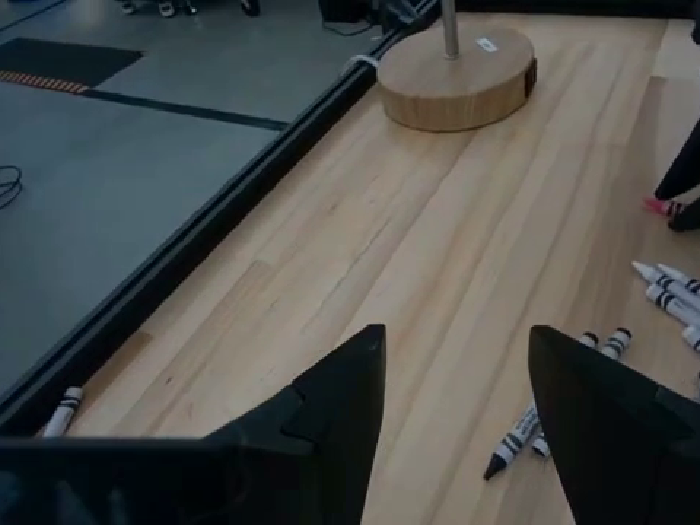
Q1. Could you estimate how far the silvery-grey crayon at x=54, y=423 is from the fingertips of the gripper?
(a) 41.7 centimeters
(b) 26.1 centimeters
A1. (b)

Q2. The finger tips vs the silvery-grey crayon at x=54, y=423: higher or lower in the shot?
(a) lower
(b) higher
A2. (b)

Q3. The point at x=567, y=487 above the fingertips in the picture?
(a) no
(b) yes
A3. (a)

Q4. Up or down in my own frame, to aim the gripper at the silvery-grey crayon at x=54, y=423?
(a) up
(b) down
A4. (b)

